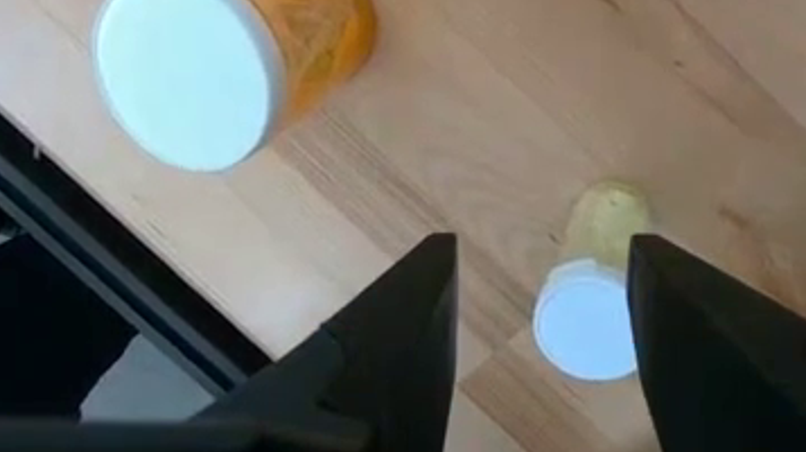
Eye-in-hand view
need to line up on the small white-capped bottle at pixel <588, 322>, how much each way
[A] right: 1 centimeter; up: 4 centimeters [B] right: 1 centimeter; down: 4 centimeters
B
Please report the left/right offset of the orange bottle at pixel <226, 57> from the gripper.
[A] left: 6 centimeters [B] right: 6 centimeters
A
How far in front of the tool tip does the orange bottle at pixel <226, 57> sit along the gripper's axis, ignoring sideways offset?
[A] 8 centimeters [B] 5 centimeters [C] 3 centimeters
B
Would the jaws have to travel up or down in the wrist-cam image to be aimed directly at the orange bottle at pixel <226, 57>?
[A] down [B] up
B
i need the depth for the small white-capped bottle at pixel <588, 322>
[A] 16 centimeters [B] 9 centimeters [C] 26 centimeters
A
